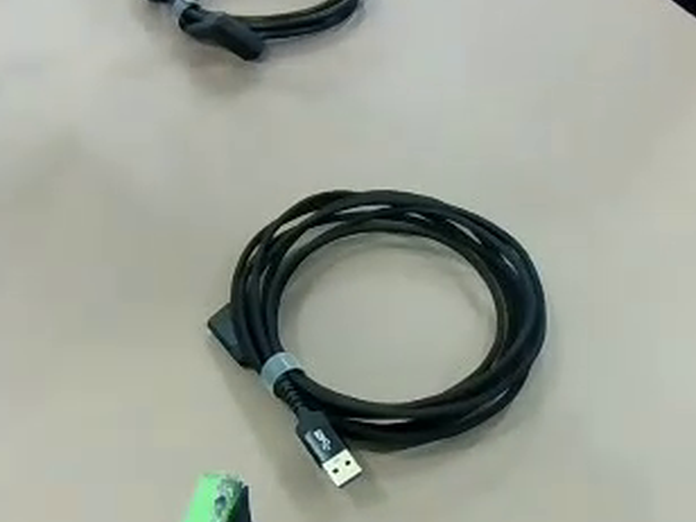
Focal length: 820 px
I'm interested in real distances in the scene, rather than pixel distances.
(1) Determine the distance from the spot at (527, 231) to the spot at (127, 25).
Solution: about 360 millimeters
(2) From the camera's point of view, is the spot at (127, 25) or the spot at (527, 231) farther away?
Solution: the spot at (127, 25)
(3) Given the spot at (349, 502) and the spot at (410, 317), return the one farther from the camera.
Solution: the spot at (410, 317)
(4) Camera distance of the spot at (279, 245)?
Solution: about 415 millimeters
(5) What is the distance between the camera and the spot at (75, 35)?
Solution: about 604 millimeters
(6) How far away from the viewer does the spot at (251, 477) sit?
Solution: about 344 millimeters
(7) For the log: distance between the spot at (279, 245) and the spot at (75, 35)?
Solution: about 313 millimeters
